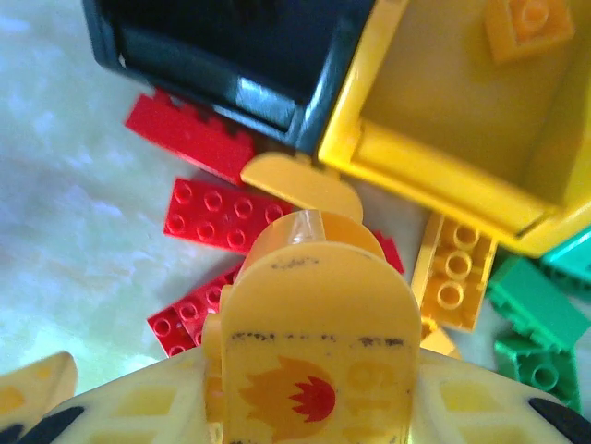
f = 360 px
Operator: Measured horizontally, which side edge of the photo is a longer distance from the green brick @ x=520, y=291: right or left?
Robot: Left
Operator: To bring the red lego @ x=196, y=136 toward the green brick @ x=520, y=291, should the gripper drag it rightward in the image?
Robot: Yes
